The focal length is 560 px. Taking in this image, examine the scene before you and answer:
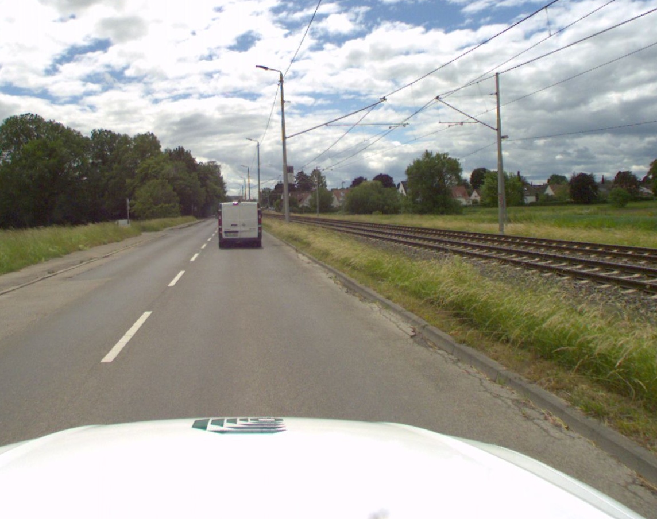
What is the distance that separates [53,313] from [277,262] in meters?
8.82

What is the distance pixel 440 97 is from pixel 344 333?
2587cm

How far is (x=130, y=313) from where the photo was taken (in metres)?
8.32

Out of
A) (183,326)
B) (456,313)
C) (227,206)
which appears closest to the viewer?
(183,326)

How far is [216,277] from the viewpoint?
508 inches

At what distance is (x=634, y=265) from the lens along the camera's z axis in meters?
15.1

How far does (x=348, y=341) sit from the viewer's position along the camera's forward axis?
269 inches

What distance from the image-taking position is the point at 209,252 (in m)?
21.2

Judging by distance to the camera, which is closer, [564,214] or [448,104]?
[448,104]

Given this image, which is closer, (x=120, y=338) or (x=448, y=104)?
(x=120, y=338)

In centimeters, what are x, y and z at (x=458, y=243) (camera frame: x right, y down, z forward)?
(487, -70, 2340)

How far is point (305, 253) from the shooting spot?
63.2 ft

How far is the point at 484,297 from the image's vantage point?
6.51 metres

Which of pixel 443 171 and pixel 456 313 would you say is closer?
pixel 456 313

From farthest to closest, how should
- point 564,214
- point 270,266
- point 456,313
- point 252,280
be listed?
point 564,214
point 270,266
point 252,280
point 456,313

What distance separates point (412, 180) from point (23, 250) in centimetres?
6234

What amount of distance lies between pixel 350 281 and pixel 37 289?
7006 mm

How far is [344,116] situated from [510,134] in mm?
11629

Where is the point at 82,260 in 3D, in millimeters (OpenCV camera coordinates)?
(-8686, 87, 18463)

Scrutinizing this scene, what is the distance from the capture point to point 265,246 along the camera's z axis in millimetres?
24610

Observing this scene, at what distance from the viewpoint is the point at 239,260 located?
17.2 m

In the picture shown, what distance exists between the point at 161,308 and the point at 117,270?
7768 mm

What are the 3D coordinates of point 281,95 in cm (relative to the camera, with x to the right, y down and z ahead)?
(-264, -858, 2898)
